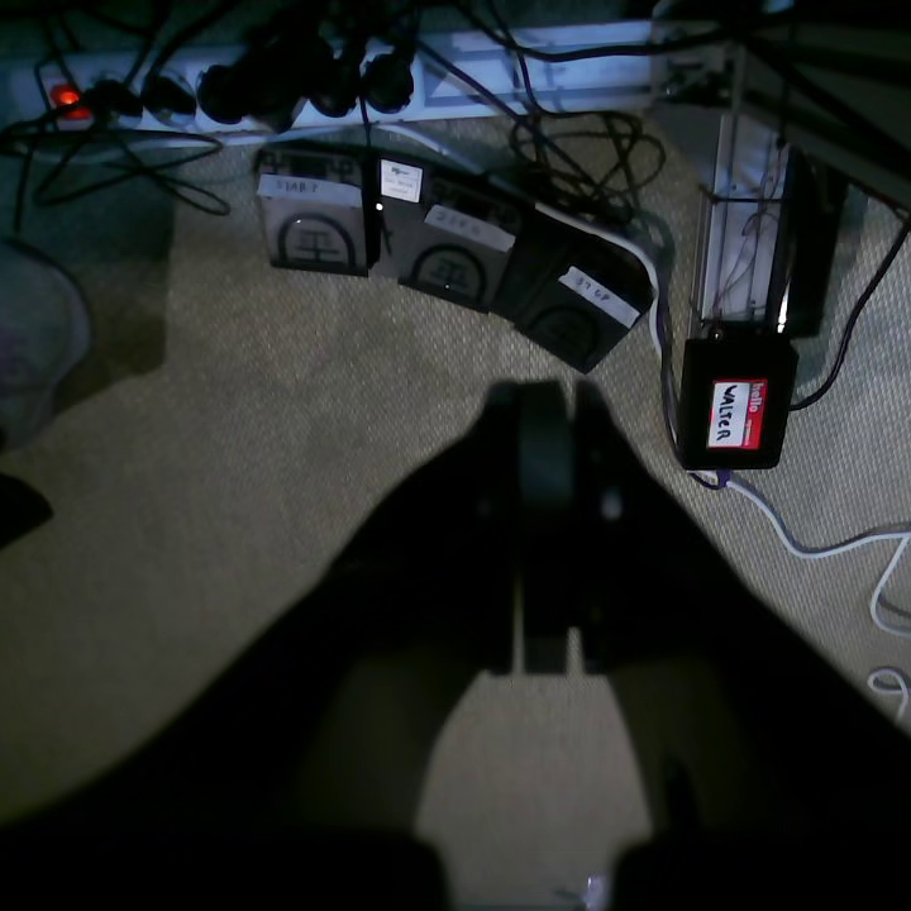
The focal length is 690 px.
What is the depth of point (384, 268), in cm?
70.8
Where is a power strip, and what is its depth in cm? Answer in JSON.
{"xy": [175, 120], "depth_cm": 58.2}
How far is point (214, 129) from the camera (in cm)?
60.3
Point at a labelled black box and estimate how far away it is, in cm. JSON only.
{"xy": [738, 404], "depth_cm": 71.9}
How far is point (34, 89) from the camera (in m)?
0.58
